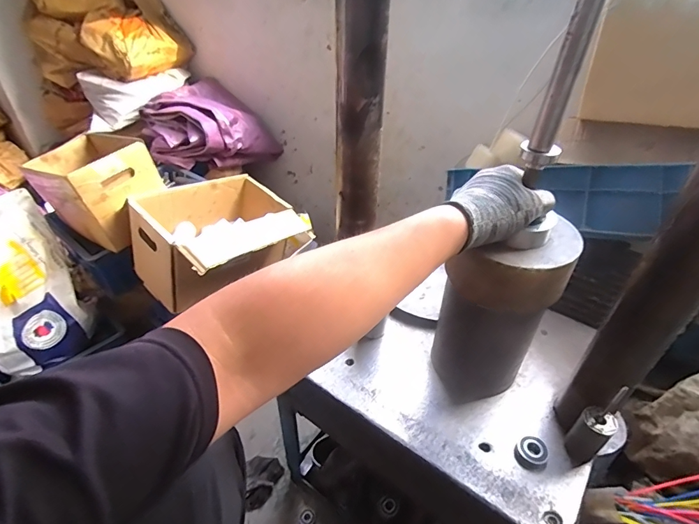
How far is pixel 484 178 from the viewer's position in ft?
1.463

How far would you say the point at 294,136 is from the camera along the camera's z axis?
1447 millimetres

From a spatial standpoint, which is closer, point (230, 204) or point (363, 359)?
point (363, 359)

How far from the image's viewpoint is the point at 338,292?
33.5cm

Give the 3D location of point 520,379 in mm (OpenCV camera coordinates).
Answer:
(261, 180, 617)

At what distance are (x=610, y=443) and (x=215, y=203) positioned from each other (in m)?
0.928

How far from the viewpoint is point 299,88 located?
4.465 ft

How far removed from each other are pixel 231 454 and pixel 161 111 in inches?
45.57

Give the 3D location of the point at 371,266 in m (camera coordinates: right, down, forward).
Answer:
(0.019, 0.004, 0.357)

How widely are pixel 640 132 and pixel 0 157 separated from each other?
82.36 inches

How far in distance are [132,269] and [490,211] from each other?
906 millimetres

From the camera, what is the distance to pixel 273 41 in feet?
4.346

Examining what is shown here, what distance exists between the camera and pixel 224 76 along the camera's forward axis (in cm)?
153.6

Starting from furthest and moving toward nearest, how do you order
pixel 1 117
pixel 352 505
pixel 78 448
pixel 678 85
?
pixel 1 117, pixel 352 505, pixel 678 85, pixel 78 448

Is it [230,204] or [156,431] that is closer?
[156,431]

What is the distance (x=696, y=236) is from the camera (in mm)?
366

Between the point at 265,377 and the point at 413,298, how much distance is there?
0.444 meters

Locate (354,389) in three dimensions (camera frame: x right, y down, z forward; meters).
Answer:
(0.008, 0.190, 0.601)

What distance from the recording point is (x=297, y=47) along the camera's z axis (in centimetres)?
128.4

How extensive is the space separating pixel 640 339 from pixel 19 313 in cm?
117.8

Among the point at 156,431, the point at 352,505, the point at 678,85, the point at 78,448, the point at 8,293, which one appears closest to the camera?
the point at 78,448

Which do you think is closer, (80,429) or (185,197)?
(80,429)

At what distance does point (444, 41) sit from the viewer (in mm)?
987
